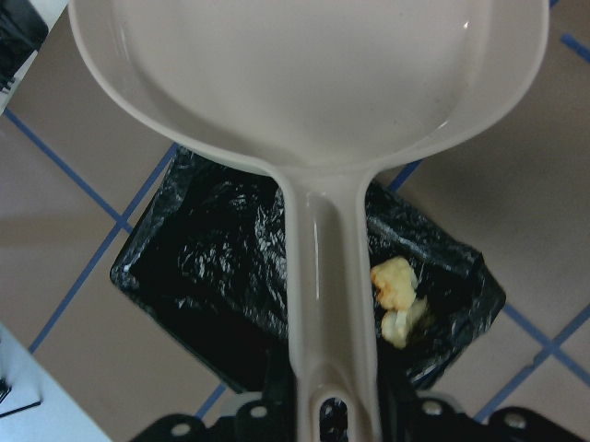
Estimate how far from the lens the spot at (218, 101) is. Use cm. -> 22.6 centimetres
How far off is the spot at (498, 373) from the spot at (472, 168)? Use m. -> 0.227 metres
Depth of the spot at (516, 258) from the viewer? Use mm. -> 459 millimetres
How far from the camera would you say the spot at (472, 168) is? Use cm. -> 46.4 centimetres
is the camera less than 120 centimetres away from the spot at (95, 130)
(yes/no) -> Yes
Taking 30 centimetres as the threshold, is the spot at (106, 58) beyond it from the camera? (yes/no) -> No
